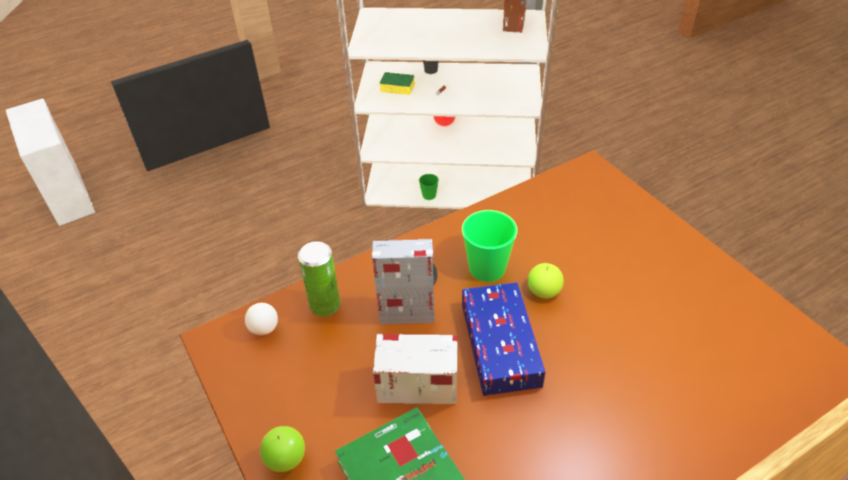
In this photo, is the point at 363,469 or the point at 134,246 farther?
the point at 134,246

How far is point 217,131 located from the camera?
2.84 meters

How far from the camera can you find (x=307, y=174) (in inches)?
108.30

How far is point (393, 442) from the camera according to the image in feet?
3.21

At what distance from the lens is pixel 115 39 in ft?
11.63

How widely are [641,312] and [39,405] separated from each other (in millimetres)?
898

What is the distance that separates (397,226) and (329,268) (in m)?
1.43

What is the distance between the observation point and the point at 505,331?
42.99 inches

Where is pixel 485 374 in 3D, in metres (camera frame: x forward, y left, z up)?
(1.037, -0.092, -0.200)

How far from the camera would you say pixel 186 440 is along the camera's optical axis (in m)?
1.95

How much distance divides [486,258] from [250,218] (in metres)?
1.60

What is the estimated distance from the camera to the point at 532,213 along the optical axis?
4.400 ft

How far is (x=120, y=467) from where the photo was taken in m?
1.25

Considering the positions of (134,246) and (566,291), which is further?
(134,246)

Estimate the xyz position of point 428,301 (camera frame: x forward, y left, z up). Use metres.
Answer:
(1.122, -0.007, -0.099)

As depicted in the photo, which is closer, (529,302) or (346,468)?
(346,468)

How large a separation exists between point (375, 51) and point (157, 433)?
4.272 ft
